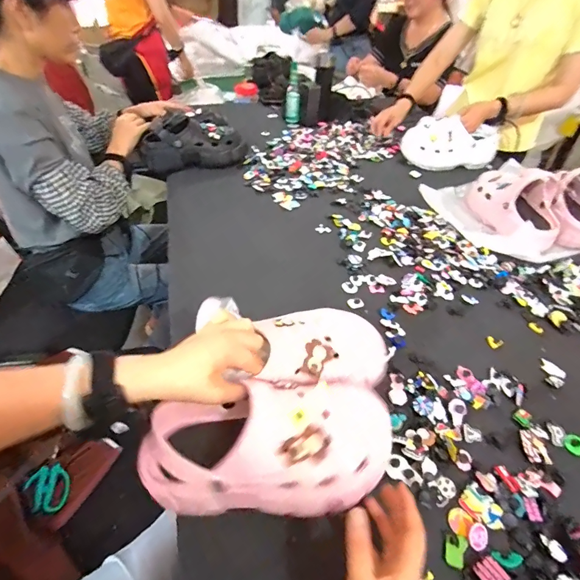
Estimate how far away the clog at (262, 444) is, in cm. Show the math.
Opposite edges: (138, 449), (391, 453)
Physical size ≈ 26.1 cm
Size in the image = √((391 - 138)² + (453 - 449)²) = 253 px
Focal length ≈ 370 px
Distance from the camera = focal length × physical size / size in the image = 370 × 26.1 / 253 = 38.2 cm
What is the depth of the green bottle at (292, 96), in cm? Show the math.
Opposite edges: (294, 61), (291, 125)
Physical size ≈ 21.2 cm
Size in the image = √((294 - 291)² + (125 - 61)²) = 64 px
Distance from the camera = focal length × physical size / size in the image = 370 × 21.2 / 64 = 122.6 cm
